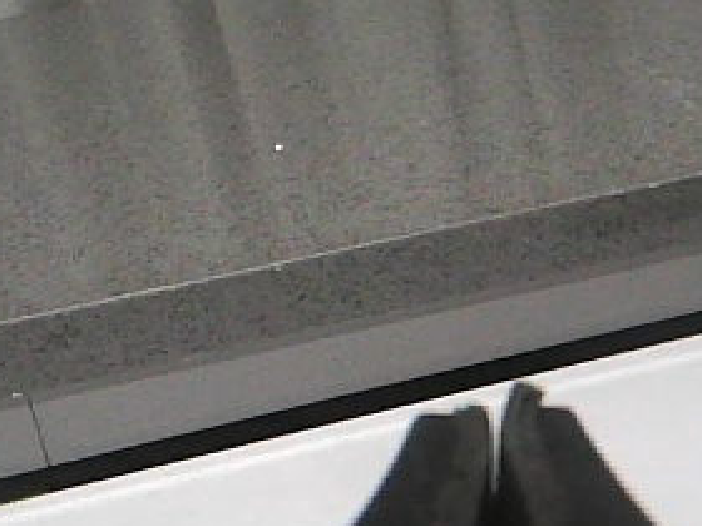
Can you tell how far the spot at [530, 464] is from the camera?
The spot at [530, 464] sits about 106mm away.

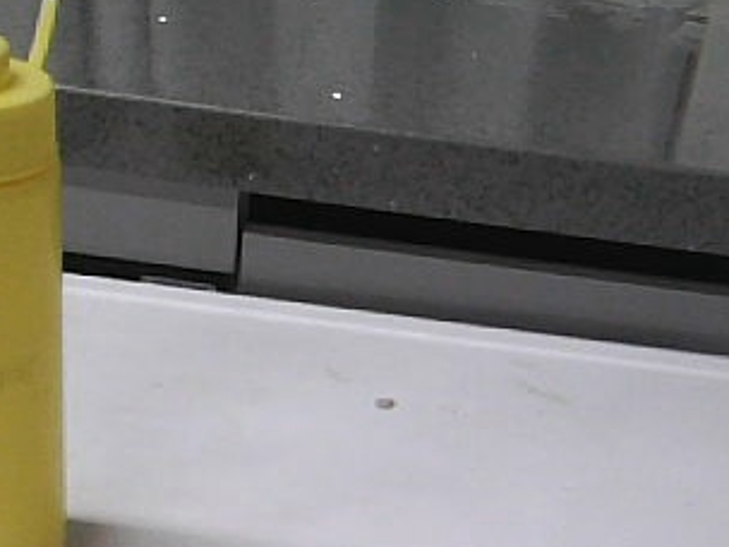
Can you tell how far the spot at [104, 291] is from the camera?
The spot at [104, 291] sits about 583mm away.

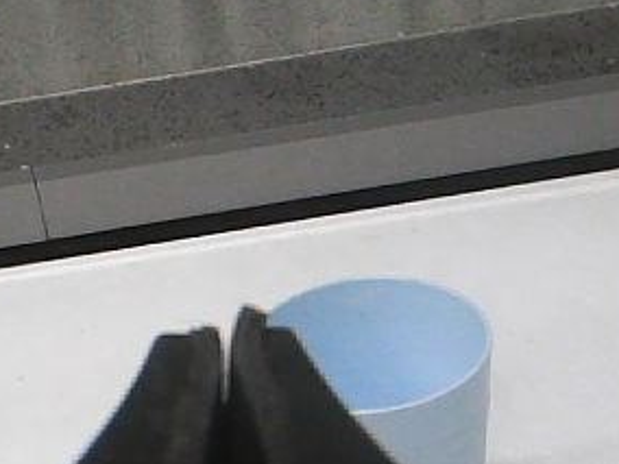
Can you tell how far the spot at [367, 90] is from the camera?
The spot at [367, 90] sits about 567mm away.

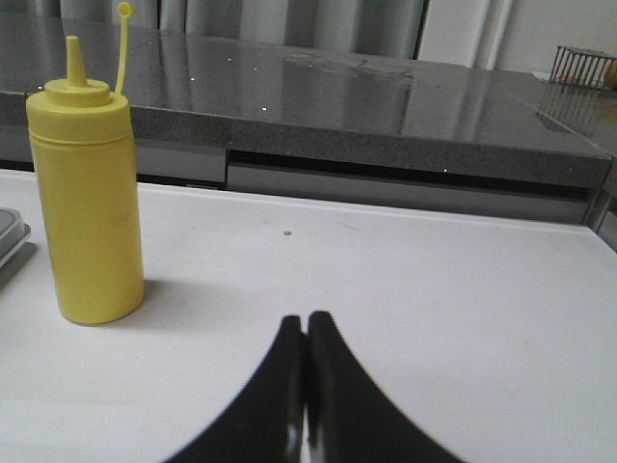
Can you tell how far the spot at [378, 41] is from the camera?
The spot at [378, 41] sits about 1103mm away.

